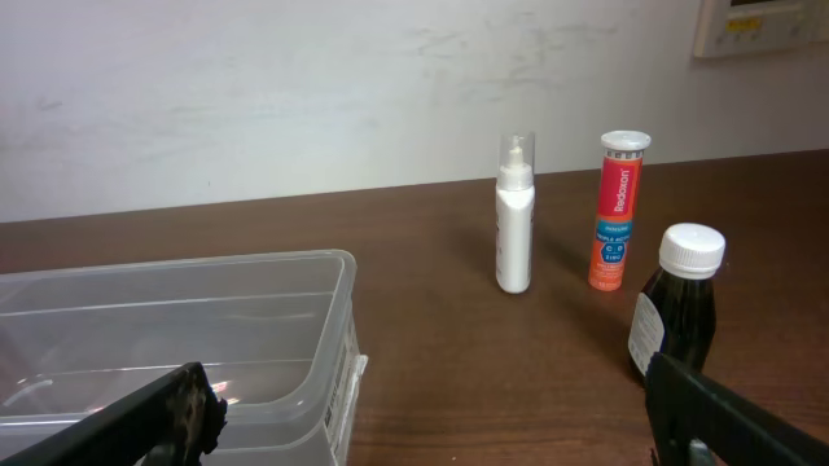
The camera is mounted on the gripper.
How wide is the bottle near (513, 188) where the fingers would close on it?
3 cm
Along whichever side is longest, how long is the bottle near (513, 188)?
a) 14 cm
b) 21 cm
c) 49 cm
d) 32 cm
a
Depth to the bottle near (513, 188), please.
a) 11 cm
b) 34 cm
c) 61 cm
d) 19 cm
b
